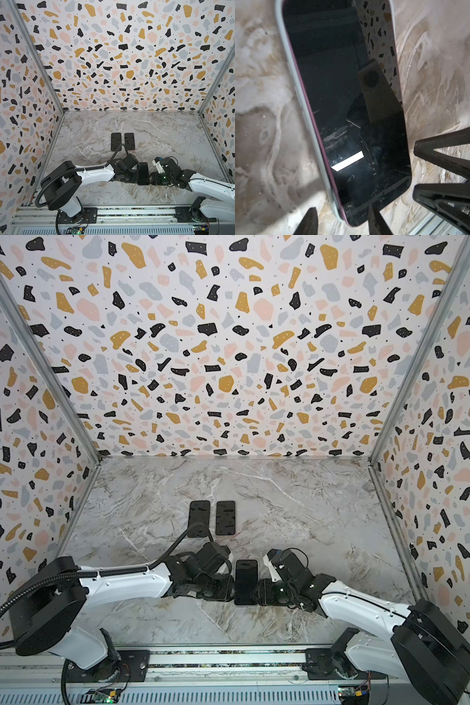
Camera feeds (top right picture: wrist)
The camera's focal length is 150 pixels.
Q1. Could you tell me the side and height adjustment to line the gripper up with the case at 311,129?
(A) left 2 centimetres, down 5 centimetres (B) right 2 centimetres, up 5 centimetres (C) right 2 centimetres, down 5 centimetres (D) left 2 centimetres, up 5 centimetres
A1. (D) left 2 centimetres, up 5 centimetres

